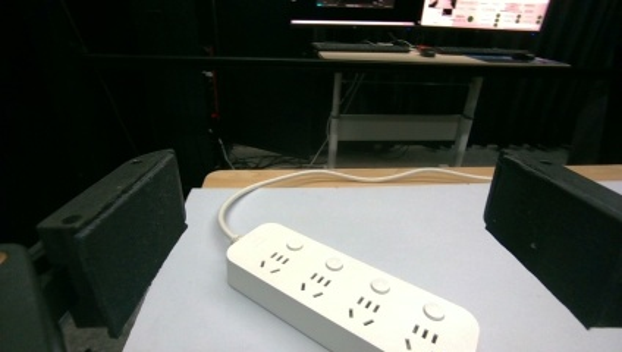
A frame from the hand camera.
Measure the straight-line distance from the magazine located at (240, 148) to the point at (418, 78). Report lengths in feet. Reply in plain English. I'd need a view that shows the magazine, and this one doesn't.
whats closer to the camera the power strip located at (352, 294) or the point at (421, 85)
Reply in plain English. The nearer to the camera, of the power strip located at (352, 294) and the point at (421, 85), is the power strip located at (352, 294).
